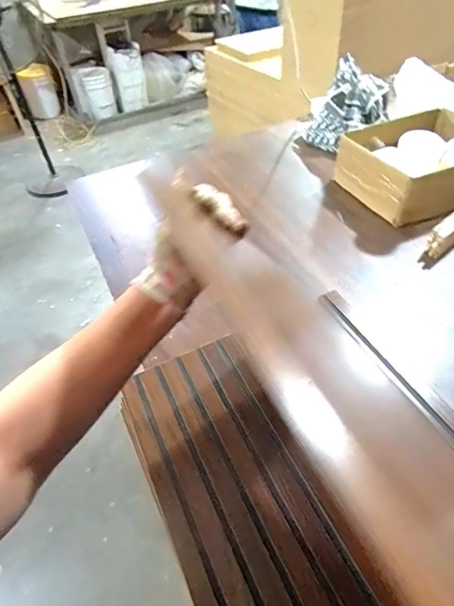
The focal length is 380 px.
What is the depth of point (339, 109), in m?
1.063
